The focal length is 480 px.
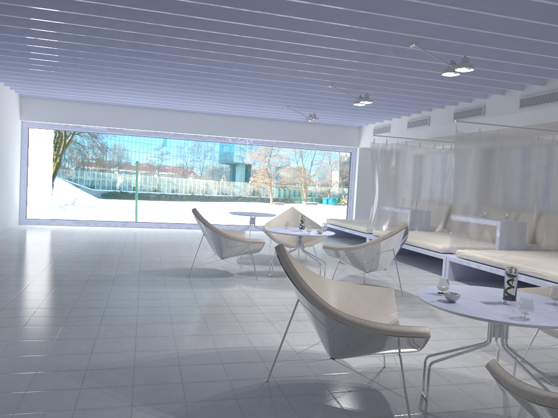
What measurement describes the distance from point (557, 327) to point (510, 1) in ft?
8.83

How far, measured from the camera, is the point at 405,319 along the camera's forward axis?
407 centimetres

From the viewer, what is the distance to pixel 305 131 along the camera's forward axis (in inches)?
420

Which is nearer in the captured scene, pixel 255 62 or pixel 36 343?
pixel 36 343

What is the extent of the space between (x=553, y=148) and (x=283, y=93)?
3.88m

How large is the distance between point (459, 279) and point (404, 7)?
3541mm

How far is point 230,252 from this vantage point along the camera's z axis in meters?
5.28

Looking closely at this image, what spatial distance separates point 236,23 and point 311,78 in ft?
7.09

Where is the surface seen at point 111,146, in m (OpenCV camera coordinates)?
(-3.91, -1.47, 11.28)

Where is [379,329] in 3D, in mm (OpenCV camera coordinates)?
(450, 540, 2162)

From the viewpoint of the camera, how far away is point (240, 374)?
2.72m

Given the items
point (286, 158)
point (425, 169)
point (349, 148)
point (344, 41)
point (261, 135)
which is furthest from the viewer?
point (286, 158)

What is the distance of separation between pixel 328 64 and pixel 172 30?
1.81 meters

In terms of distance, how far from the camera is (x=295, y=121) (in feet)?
34.7

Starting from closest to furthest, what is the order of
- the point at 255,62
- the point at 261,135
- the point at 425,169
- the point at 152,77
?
the point at 255,62
the point at 152,77
the point at 425,169
the point at 261,135

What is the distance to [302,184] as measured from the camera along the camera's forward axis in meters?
12.6

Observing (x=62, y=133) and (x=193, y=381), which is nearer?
(x=193, y=381)

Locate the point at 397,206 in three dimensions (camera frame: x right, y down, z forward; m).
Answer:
(2.03, -0.04, 8.26)

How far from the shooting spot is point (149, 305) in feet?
13.3

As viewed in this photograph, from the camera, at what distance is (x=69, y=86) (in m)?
8.03

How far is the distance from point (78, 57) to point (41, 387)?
4498mm

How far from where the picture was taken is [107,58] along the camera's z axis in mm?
5881

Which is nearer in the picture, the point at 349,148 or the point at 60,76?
the point at 60,76
